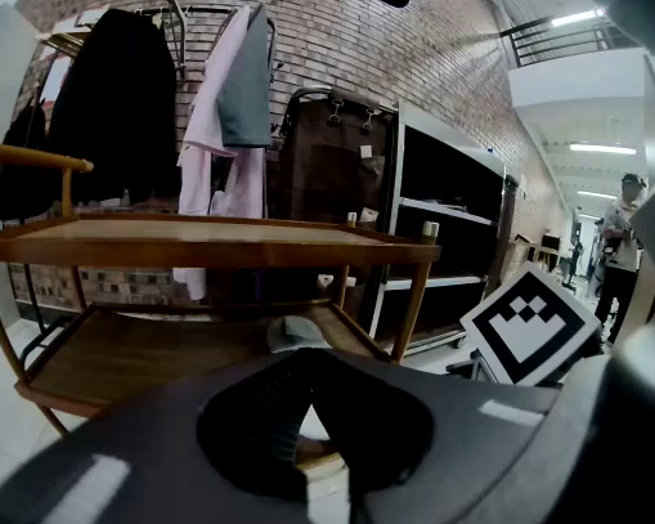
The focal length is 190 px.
So how far away from us is the spot at column 470, row 280 in this picture (cm)? Tell me briefly.
About 90.3 cm from the camera.
So how far away from us is the spot at column 182, row 305 in this picture (cm)? Tell me briefly.
About 38.2 cm from the camera.
So how far away from us is the spot at column 174, row 97 in this picture (cm)? Tell me briefly.
About 51.1 cm from the camera.
So how far away from us is the spot at column 315, row 83 in this picture (cm)? Tell me briefly.
About 76.3 cm from the camera.
